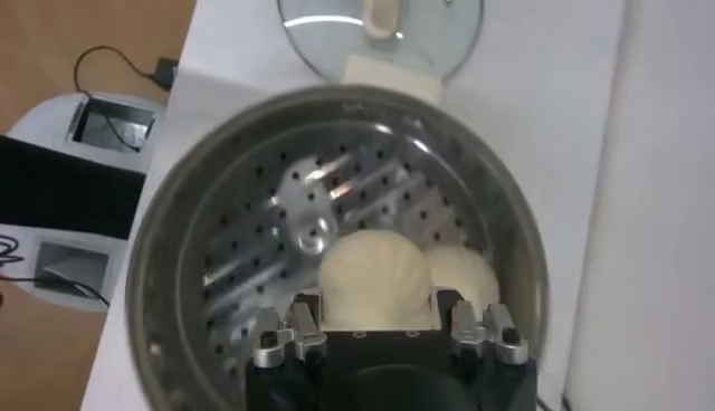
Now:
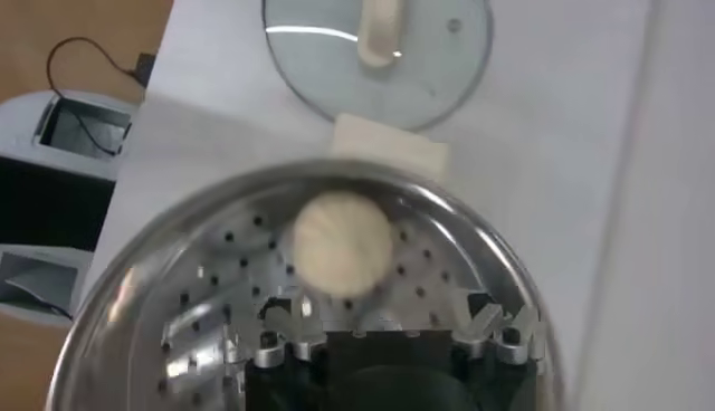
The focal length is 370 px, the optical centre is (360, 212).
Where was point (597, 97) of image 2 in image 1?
[583, 62]
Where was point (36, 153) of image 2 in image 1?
[70, 148]
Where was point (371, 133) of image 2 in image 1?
[378, 71]
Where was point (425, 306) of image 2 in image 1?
[428, 226]
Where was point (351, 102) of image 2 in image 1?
hidden
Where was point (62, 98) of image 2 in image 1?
[91, 99]
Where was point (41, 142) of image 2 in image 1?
[74, 139]
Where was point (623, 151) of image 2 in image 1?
[610, 110]
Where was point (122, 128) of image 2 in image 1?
[145, 126]
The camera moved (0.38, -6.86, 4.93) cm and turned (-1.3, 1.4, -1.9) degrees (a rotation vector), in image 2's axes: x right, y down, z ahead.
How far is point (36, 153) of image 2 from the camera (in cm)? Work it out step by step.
Match in image 1: (70, 148)
Lens distortion: small
With the camera's turn undone = (70, 148) rotated by (1.3, -1.4, 1.9) degrees = (56, 128)
Shift in y = 128 - 153 = -25 px
Pixels from centre = 128 - 212 = -84 px
Depth = (focal length * move down - pixels from centre * move ahead) / shift = (370 * (-6.86) - (-84) * 4.93) / (-25) = (-2538.2 - (-414.12)) / (-25) = -2124.08 / (-25) = 85.0 cm
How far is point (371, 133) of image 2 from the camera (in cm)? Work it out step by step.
Match in image 1: (378, 71)
Lens distortion: small
With the camera's turn undone = (378, 71) rotated by (1.3, -1.4, 1.9) degrees = (374, 62)
Shift in y = 62 - 133 = -71 px
Pixels from centre = 62 - 212 = -150 px
Depth = (focal length * move down - pixels from centre * move ahead) / shift = (370 * (-6.86) - (-150) * 4.93) / (-71) = (-2538.2 - (-739.5)) / (-71) = -1798.7 / (-71) = 25.3 cm
